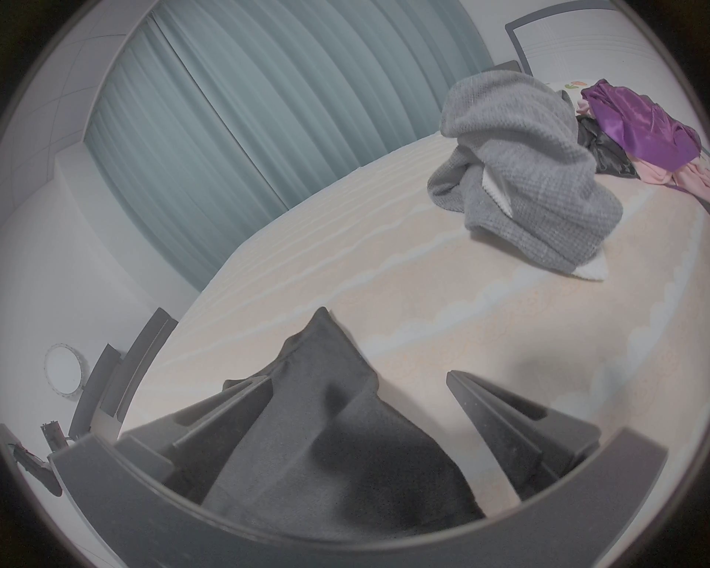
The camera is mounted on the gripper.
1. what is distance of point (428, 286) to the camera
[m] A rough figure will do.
0.14 m.
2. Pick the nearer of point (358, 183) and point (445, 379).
Point (445, 379).
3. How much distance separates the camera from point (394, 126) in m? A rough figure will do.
0.92 m.
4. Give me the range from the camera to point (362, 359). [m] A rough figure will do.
0.12 m.
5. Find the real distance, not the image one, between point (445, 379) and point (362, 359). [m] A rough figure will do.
0.05 m.
